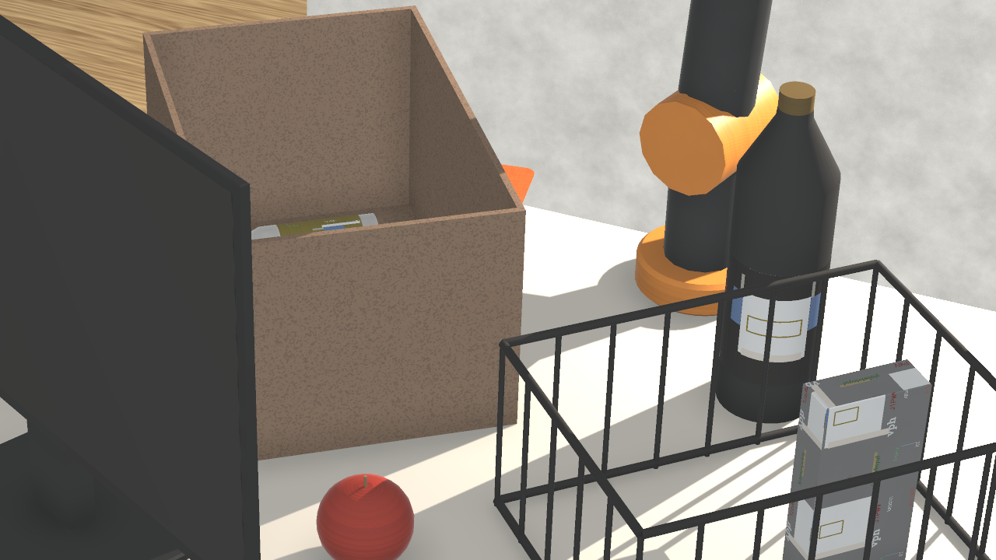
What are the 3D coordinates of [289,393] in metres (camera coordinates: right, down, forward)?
(-0.176, 0.095, 2.118)

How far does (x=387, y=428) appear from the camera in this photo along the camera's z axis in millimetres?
2167

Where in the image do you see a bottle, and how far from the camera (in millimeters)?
(774, 250), 2117 millimeters

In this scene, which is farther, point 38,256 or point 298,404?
point 298,404

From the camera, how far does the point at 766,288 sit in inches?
82.42

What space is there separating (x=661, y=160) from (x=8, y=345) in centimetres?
63.8

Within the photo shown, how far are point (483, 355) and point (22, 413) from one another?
396 millimetres

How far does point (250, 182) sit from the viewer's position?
2.437 metres

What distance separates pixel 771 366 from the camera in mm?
2181

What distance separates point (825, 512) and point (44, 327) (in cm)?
62.5

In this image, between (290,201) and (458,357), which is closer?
(458,357)

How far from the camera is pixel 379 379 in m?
2.136

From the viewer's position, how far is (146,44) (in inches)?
90.81

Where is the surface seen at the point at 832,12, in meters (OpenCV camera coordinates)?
(0.358, -0.286, 2.681)

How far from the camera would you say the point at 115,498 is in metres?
2.084

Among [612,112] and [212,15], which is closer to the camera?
[612,112]

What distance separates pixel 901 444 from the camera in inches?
77.53

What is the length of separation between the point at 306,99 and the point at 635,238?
349 mm
